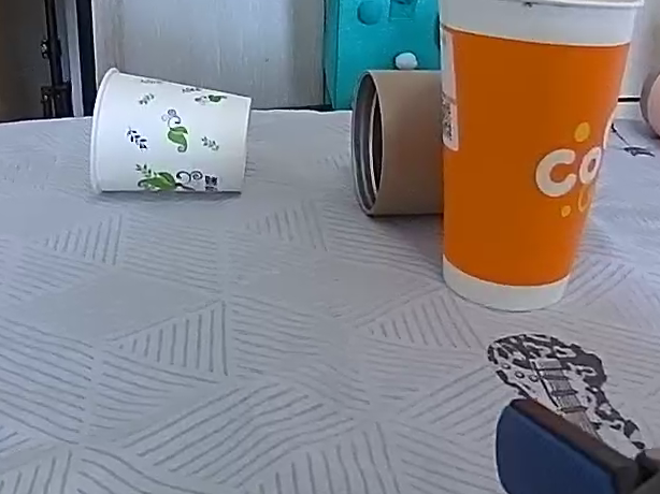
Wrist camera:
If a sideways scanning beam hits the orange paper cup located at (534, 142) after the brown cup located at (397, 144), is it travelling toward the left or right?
Right.
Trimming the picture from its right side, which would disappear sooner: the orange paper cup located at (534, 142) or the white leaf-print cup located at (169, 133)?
The orange paper cup.
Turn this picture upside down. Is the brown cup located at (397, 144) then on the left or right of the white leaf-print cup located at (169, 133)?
Left.
